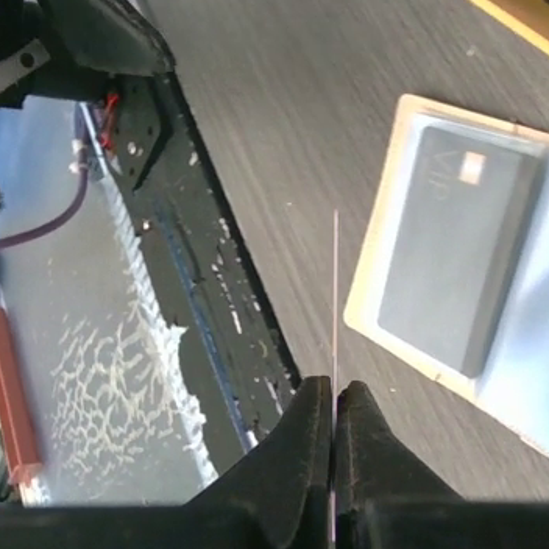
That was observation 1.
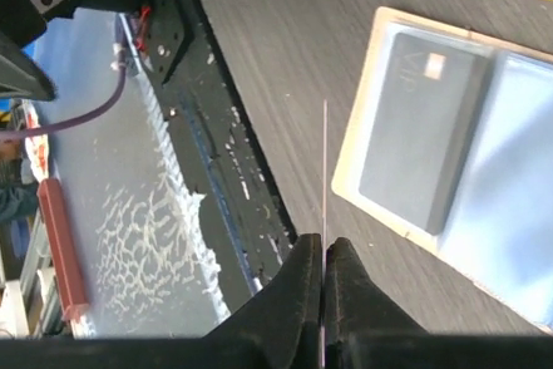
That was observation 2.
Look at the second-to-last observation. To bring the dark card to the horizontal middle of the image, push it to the left.
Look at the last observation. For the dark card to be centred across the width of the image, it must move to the left.
